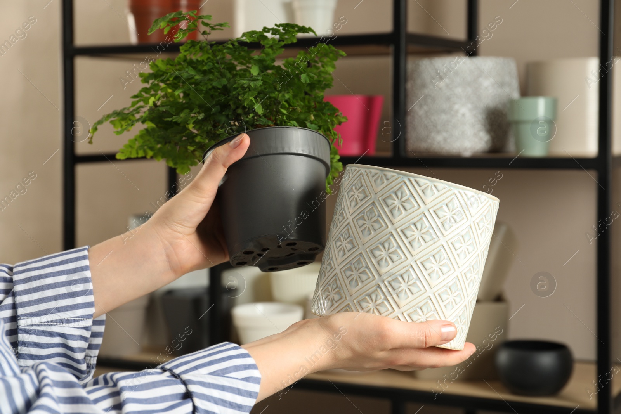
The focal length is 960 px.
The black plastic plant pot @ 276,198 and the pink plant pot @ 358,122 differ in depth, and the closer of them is the black plastic plant pot.
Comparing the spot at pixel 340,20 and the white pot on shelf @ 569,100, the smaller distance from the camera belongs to the white pot on shelf @ 569,100.
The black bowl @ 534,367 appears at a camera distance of 1.3 m.
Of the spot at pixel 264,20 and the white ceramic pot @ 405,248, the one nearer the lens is the white ceramic pot @ 405,248.
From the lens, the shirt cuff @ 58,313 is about 0.9 m away.
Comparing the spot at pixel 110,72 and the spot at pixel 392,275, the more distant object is the spot at pixel 110,72.
